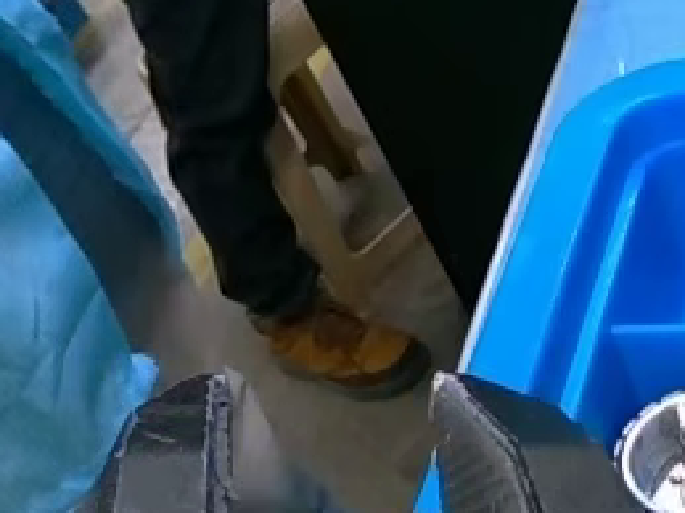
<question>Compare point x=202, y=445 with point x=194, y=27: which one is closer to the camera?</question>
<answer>point x=202, y=445</answer>
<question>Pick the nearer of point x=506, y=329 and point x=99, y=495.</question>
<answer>point x=99, y=495</answer>
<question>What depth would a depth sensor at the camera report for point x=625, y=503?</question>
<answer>0.076 m</answer>
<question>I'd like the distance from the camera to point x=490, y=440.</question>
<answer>0.085 m</answer>
